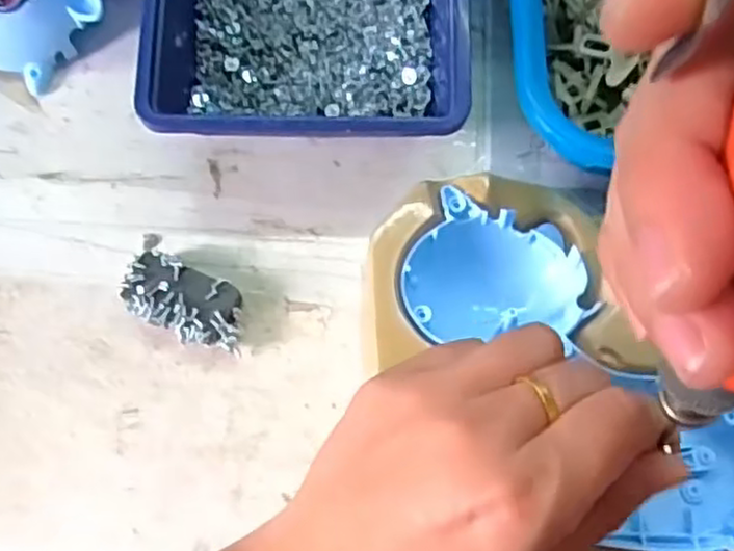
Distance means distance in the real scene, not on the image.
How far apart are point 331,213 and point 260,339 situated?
70 mm

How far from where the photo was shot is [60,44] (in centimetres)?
38.0

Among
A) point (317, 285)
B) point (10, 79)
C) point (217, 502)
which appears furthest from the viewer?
point (10, 79)

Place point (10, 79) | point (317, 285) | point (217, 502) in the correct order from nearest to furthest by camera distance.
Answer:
1. point (217, 502)
2. point (317, 285)
3. point (10, 79)

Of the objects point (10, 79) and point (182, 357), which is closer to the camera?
point (182, 357)

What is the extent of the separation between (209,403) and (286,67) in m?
0.164

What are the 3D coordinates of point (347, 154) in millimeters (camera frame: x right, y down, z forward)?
(-10, -60, 369)

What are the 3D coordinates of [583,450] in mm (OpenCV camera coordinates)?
(56, 45, 193)

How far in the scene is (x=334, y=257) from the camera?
13.75 inches

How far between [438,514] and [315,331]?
0.510 feet

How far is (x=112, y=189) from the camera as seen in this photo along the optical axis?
0.365m

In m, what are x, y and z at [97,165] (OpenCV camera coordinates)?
(-0.134, -0.055, 0.369)

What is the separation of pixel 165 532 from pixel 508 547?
17.6cm

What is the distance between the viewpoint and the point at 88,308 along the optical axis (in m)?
0.345

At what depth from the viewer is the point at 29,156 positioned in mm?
372

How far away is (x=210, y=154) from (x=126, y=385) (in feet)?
0.393

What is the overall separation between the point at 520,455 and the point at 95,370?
0.706ft

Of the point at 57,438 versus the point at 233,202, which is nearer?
the point at 57,438

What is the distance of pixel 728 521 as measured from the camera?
26.8 cm

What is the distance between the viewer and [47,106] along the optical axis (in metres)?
0.382

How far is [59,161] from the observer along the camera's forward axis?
0.371m

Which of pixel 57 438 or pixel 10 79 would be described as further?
pixel 10 79

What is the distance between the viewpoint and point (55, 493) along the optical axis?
316 mm
